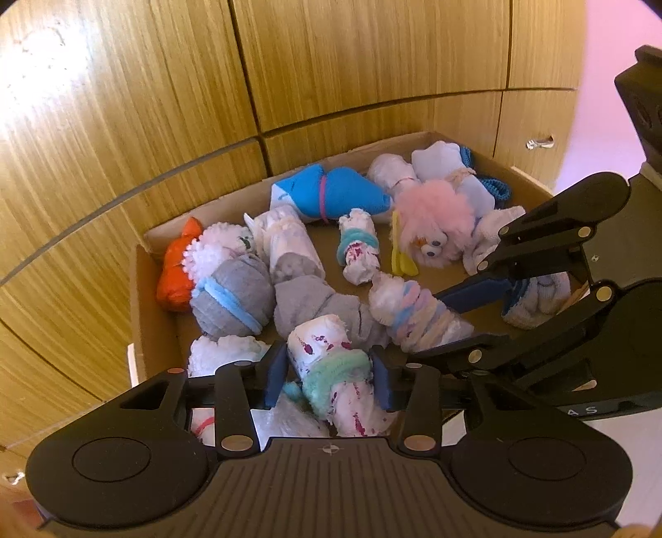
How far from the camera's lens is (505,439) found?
55mm

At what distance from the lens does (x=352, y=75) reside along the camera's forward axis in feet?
0.719

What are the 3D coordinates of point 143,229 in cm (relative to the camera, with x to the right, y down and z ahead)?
(-14.4, -4.1, 21.3)

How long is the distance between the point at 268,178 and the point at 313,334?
162mm

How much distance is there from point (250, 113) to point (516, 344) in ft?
0.735

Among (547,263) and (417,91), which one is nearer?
(547,263)

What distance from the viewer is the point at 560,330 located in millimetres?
91

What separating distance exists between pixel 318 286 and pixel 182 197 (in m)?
0.131

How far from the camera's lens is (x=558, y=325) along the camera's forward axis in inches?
3.65

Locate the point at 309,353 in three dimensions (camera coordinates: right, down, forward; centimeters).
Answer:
(-0.7, 3.1, 13.4)

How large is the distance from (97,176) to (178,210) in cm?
7.4

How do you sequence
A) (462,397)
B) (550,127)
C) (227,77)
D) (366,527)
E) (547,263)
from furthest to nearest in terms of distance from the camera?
(550,127)
(227,77)
(547,263)
(462,397)
(366,527)

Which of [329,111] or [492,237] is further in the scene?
[329,111]

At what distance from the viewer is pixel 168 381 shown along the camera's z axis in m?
0.083

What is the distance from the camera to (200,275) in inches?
7.79

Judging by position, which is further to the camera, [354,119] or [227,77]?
[354,119]

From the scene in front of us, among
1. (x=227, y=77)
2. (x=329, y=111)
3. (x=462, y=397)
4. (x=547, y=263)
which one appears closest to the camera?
(x=462, y=397)

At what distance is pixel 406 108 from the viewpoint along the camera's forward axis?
0.270 meters

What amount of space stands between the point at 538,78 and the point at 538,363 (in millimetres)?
534

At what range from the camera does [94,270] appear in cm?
20.4

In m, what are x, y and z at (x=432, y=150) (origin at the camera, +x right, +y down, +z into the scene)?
(0.099, -0.121, 0.255)

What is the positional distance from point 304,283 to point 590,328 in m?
0.151

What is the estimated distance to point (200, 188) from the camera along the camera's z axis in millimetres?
220
